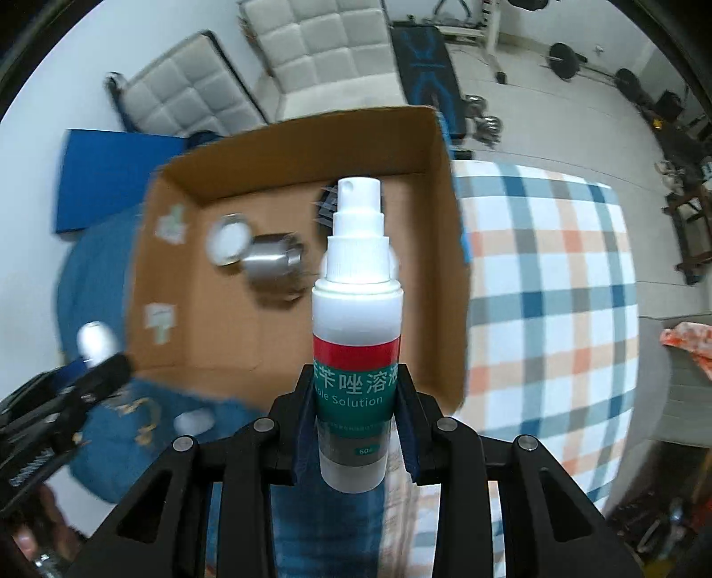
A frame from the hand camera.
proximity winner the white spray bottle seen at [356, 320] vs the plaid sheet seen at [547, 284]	The white spray bottle.
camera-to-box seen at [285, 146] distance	0.242 metres.
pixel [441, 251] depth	0.240 metres.
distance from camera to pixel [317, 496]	0.272 metres.
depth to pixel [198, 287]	0.327 metres.
